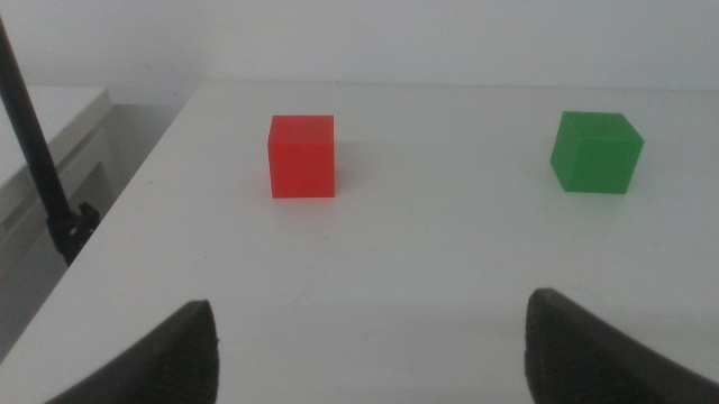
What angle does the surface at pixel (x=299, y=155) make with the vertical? 5°.
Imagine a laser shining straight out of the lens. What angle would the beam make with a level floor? 34°.
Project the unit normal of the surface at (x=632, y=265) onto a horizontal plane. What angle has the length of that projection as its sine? 0°.
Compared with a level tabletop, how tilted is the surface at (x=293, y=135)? 1°.
